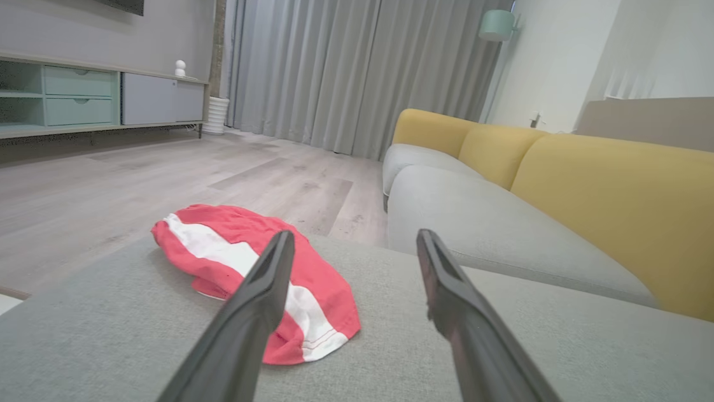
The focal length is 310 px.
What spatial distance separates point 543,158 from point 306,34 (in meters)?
3.081

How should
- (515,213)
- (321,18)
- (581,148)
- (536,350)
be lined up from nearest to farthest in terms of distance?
(536,350)
(515,213)
(581,148)
(321,18)

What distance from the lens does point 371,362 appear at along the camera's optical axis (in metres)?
0.251

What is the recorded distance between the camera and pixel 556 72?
212.2 cm

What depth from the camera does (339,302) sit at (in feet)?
0.972

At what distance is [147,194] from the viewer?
140.6 cm

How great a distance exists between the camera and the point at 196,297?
0.290 metres

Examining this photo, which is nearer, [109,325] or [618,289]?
[109,325]

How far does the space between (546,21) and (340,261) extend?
2.962 metres

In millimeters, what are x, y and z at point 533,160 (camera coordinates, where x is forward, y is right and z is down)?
(1533, 866, -200)

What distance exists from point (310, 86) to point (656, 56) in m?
3.049

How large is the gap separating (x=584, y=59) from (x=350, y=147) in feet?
8.086

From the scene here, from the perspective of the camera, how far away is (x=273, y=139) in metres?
3.693

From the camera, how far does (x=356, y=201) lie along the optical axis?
6.619 feet

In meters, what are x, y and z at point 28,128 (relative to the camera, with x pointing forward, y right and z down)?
(1.408, -1.569, -0.351)

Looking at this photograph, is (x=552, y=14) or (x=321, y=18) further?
(x=321, y=18)

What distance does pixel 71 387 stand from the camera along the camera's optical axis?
187 millimetres

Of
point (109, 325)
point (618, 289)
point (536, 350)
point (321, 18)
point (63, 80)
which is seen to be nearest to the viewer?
point (109, 325)

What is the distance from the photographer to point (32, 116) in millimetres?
1446

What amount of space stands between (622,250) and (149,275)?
3.626ft

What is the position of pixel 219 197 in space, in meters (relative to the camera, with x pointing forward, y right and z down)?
(1.560, -0.696, -0.016)

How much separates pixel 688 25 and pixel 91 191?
2913mm

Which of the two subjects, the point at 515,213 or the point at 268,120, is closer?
the point at 515,213
